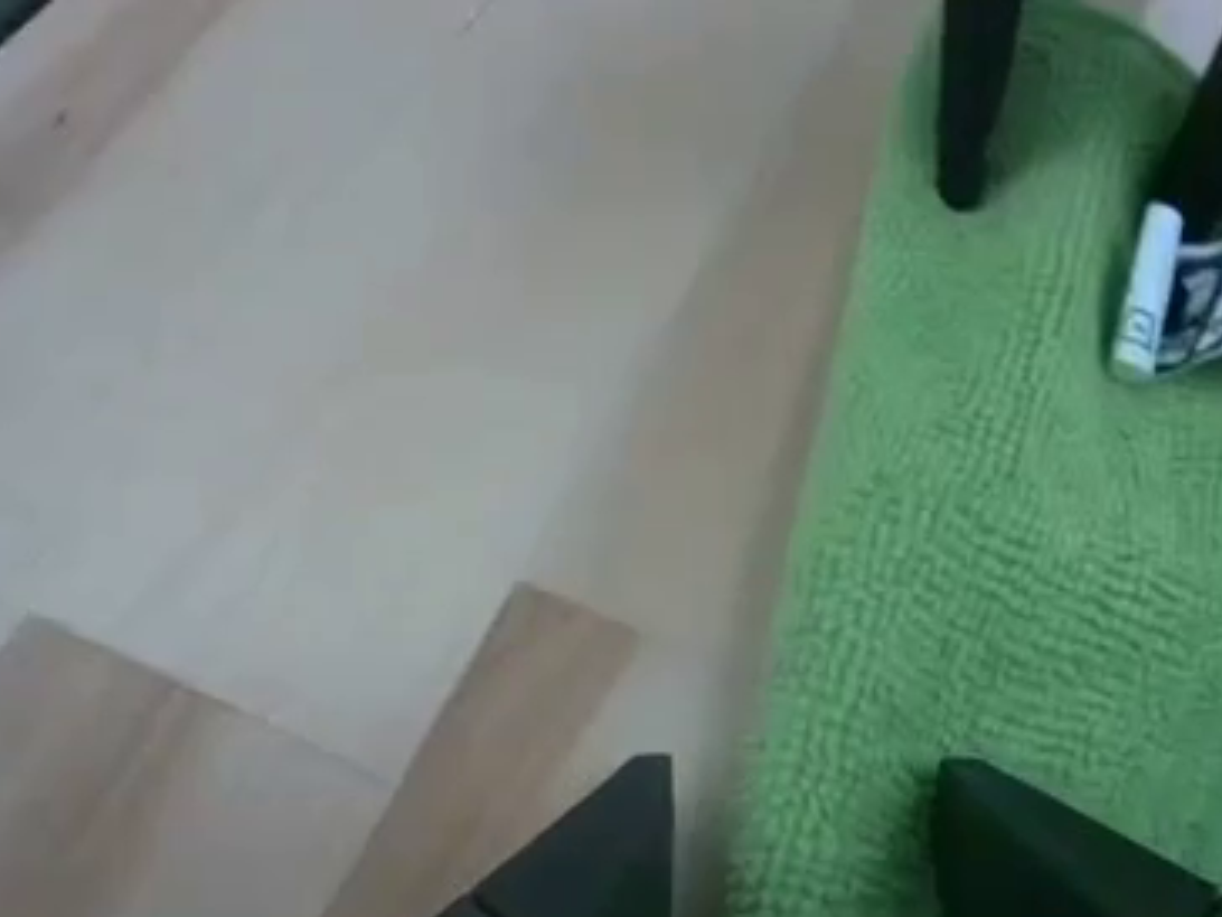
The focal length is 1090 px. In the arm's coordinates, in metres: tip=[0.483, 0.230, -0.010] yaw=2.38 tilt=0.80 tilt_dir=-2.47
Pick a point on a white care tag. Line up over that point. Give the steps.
White care tag: at (1203, 297)
Spot straight below the gripper: (808, 791)
Gap right in the image ≈ 0.055 m
Gap up in the image ≈ 0.067 m
Image right, in the arm's axes = (cos(yaw), sin(yaw)) = (cos(2.38), sin(2.38)) = (-0.724, 0.690)
Image up, in the arm's axes = (-sin(yaw), cos(yaw)) = (-0.690, -0.724)
Move = gap right · image right + gap up · image up = 0.055 · (-0.724, 0.690) + 0.067 · (-0.690, -0.724) = (-0.086, -0.011) m
Target = tip + move = (0.483, 0.230) + (-0.086, -0.011) = (0.397, 0.219) m
Length of the move = √((-0.086)² + (-0.011)²) = 0.087 m
Lined up to begin with (within 0.02 m)? 0.087 ≥ 0.02, so no
